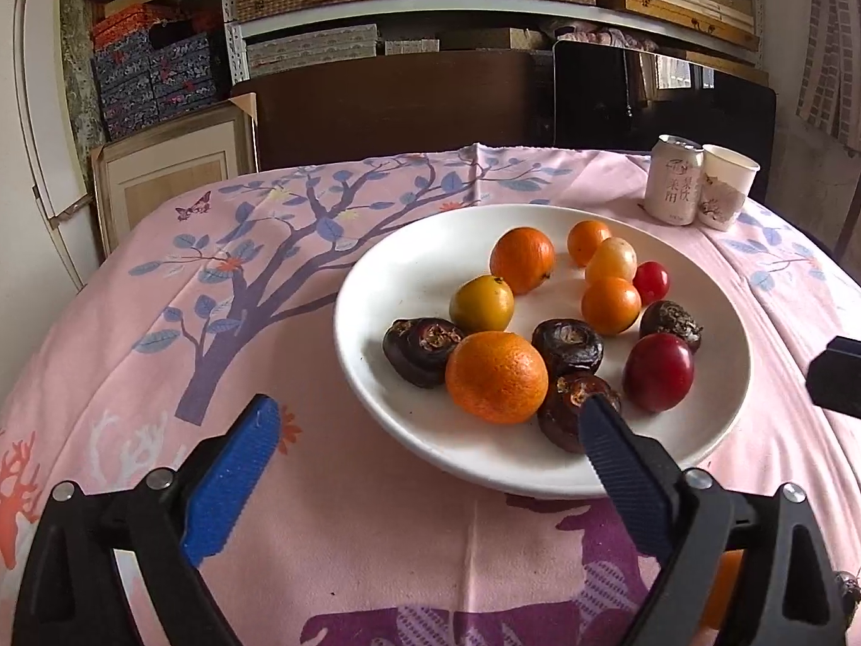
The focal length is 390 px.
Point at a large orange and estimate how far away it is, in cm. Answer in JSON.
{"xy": [498, 380], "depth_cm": 15.7}
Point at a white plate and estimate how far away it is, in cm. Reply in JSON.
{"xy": [410, 275], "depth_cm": 27.5}
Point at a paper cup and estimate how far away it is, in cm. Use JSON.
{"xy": [729, 173], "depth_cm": 30.6}
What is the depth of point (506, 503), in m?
0.15
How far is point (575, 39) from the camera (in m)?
0.96
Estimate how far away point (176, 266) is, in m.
0.34
